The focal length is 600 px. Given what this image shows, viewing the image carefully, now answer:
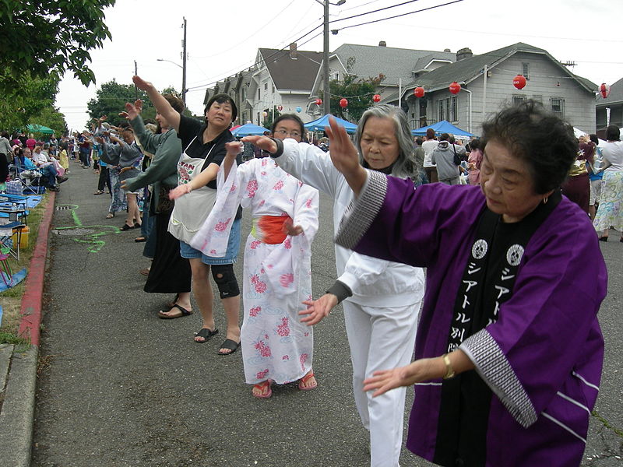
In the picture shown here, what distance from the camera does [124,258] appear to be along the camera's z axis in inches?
340

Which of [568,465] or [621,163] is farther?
[621,163]

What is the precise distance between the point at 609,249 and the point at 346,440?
7453mm

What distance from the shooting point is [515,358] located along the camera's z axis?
154 cm

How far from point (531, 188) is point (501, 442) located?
0.72m

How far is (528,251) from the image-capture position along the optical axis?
1662 mm

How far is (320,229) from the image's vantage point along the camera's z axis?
10.7 metres

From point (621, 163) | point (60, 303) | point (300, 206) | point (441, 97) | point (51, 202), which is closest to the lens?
point (300, 206)

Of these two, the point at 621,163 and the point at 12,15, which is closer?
the point at 12,15

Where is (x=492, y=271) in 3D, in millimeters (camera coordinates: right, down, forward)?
(522, 109, 1740)

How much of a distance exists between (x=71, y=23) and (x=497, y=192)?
5.54m

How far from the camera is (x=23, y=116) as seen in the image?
17.7m

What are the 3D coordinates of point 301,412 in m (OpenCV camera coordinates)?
(-0.06, 1.11, 3.76)

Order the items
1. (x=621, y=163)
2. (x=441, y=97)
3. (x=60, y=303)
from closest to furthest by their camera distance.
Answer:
(x=60, y=303)
(x=621, y=163)
(x=441, y=97)

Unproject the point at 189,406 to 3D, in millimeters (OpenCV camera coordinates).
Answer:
(-776, 1103, 3844)

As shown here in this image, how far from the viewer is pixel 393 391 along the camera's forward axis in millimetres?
2709

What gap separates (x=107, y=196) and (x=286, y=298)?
1410 cm

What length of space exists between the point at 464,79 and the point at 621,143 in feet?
69.2

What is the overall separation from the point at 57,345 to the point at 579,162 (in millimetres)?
8247

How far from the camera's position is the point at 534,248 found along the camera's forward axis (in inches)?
64.9

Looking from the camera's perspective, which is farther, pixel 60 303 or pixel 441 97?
pixel 441 97

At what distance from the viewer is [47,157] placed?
22.6 metres

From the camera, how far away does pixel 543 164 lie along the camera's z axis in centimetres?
159
